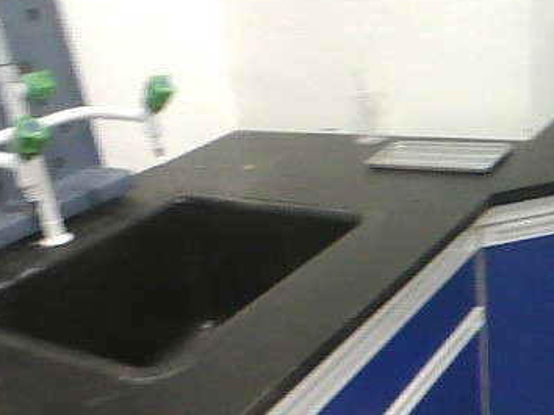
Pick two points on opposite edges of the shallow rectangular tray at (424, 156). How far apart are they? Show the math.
Real size ~ 24.4 cm
Opposite edges: (373, 156), (506, 156)
Apparent size = 506 - 373 = 133 px
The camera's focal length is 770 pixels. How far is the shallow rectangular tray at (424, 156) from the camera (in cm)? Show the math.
Depth = focal length * real size / apparent size = 770 * 24.4 / 133 = 141.3 cm
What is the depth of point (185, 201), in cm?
140.0
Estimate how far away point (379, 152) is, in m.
1.476
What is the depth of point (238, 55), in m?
1.722
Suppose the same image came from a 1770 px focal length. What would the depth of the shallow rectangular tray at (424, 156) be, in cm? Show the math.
Depth = focal length * real size / apparent size = 1770 * 24.4 / 133 = 324.7 cm
